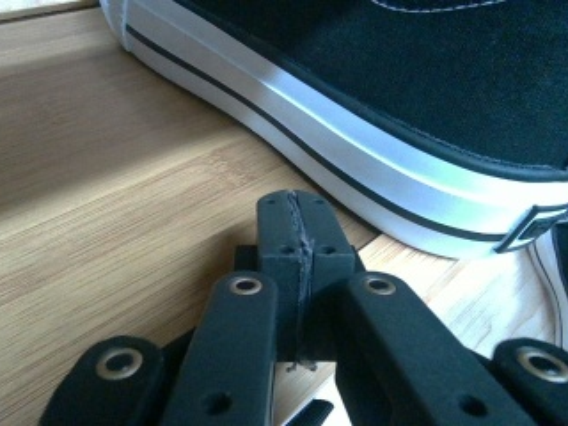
1. Can you tell how far the point at (78,238) is from the camera? Tell me briefly.
Somewhere near 10.5 cm.
2. Compute the depth of the point at (116,290) in camera coordinates. Tell me briefly.
Maybe 9.8 cm.
3. Which is nearer to the camera, would you say: the point at (350,107) or the point at (251,128)? Tell me briefly.
Looks like the point at (350,107).
4. How far does the camera sit from the point at (487,160)? Tell me briefly.
The camera is 9.8 cm from the point at (487,160).
5. What depth would a depth sensor at the camera report for the point at (359,208)? Tell me briefly.
Somewhere near 12.3 cm.
